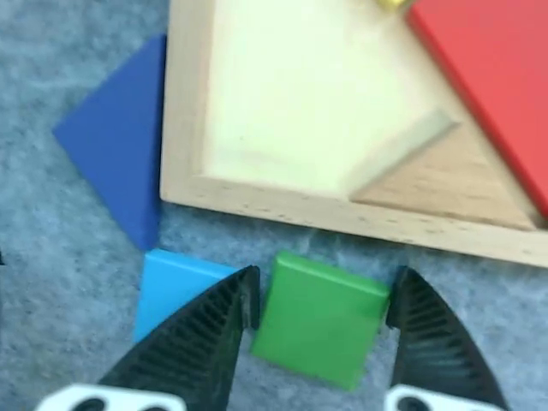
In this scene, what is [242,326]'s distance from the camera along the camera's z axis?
0.111 m

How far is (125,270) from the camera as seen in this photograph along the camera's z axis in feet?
0.441

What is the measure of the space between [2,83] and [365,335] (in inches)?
5.59

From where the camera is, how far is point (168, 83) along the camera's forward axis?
0.357 feet

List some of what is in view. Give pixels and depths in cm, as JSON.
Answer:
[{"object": "carpet", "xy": [51, 283], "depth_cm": 14.1}, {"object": "tray", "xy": [184, 128], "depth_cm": 11.1}, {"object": "light blue triangle", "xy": [172, 287], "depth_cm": 12.2}, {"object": "green square", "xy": [318, 329], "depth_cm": 11.7}]

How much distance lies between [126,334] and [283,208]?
0.078m

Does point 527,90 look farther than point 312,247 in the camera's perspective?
No

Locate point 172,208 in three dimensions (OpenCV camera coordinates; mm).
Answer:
(-36, 1, 126)

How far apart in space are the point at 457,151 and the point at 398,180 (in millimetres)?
17

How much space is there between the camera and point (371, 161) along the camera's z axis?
11.0cm

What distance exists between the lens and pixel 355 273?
0.120 meters

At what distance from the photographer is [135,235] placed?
121 mm

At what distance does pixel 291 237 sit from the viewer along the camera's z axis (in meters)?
0.121

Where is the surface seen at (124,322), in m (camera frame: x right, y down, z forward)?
(-0.057, 0.042, 0.139)

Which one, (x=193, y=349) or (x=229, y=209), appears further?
(x=229, y=209)

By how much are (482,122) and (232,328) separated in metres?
0.084

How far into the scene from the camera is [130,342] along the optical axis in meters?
0.140

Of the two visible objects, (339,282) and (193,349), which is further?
(339,282)
